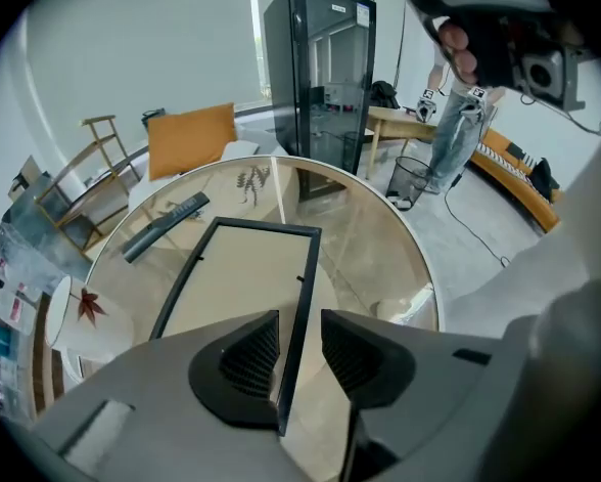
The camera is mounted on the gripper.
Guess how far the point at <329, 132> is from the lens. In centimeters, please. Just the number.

65.2

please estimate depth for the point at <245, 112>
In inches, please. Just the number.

40.4

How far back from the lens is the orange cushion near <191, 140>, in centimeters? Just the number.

65.3

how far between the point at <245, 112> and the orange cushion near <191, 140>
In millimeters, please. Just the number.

670

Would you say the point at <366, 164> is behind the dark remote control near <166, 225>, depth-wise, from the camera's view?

Yes

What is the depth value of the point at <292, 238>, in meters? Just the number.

0.183

